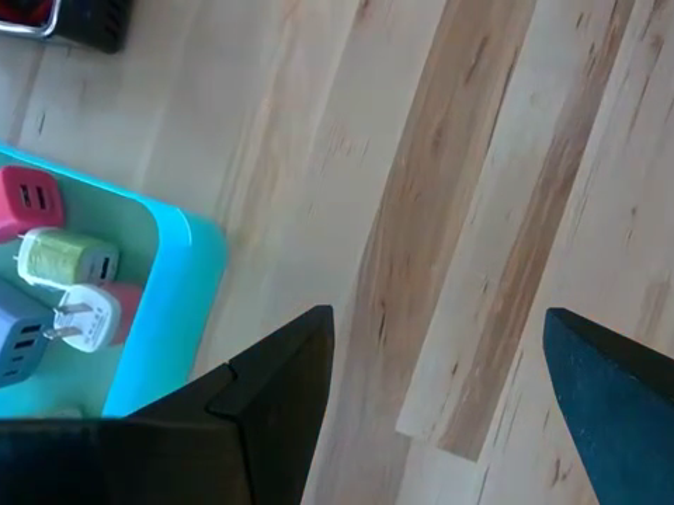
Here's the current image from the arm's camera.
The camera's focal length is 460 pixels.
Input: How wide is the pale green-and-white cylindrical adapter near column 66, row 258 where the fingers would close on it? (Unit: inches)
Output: 1.2 inches
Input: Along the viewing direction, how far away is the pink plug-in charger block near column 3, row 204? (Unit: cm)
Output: 23.2 centimeters
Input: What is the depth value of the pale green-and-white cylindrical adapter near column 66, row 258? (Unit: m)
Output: 0.230 meters
